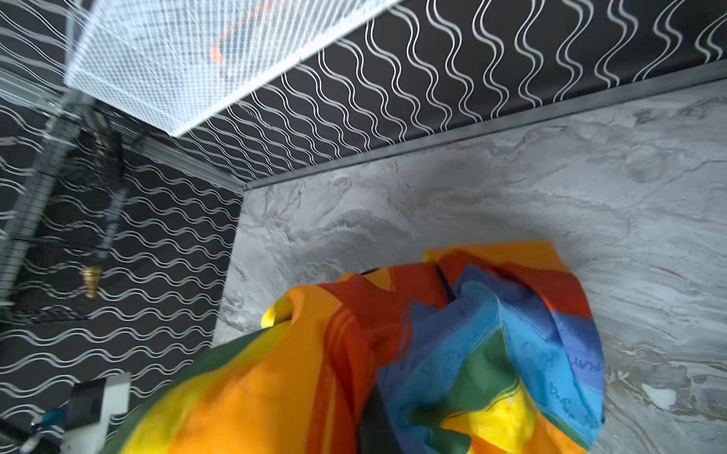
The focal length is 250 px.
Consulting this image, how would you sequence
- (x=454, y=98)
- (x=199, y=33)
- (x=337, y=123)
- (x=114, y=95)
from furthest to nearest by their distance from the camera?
(x=337, y=123) → (x=454, y=98) → (x=114, y=95) → (x=199, y=33)

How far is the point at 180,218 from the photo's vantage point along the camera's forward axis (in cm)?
70.6

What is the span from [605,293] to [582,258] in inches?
1.56

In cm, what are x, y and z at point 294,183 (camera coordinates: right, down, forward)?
(-14.5, -9.0, 65.8)

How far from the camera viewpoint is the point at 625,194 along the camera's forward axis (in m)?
0.30

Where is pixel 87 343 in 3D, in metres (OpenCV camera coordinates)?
(-0.560, 0.245, 0.541)

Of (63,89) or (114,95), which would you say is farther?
(63,89)

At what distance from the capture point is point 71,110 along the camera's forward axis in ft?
1.62

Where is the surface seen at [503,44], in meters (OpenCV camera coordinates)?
(0.192, -0.208, 0.320)

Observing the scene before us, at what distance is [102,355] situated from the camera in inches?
22.00

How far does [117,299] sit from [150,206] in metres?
0.21

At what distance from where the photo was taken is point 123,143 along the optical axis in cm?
57.3

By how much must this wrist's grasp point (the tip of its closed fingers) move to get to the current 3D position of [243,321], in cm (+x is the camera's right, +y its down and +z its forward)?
(-26.6, 18.4, 53.9)

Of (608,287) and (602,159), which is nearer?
(608,287)

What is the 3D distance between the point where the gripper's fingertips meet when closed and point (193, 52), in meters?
0.25

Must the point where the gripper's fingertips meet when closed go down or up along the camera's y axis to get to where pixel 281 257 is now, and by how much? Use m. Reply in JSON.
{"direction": "down", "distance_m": 0.033}

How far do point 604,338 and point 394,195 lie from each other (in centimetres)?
32.4

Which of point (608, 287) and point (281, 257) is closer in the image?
point (608, 287)

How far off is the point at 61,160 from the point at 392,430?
2.518 feet

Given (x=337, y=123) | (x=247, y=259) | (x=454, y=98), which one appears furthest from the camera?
(x=247, y=259)

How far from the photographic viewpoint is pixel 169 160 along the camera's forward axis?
0.68 meters

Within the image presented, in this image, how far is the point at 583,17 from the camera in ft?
0.92

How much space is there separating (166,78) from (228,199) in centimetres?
62.8

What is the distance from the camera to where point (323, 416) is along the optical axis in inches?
2.58

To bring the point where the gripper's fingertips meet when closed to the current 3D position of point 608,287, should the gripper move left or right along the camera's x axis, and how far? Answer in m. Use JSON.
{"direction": "right", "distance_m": 0.290}

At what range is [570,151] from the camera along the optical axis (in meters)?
0.34

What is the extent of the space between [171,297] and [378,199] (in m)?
0.60
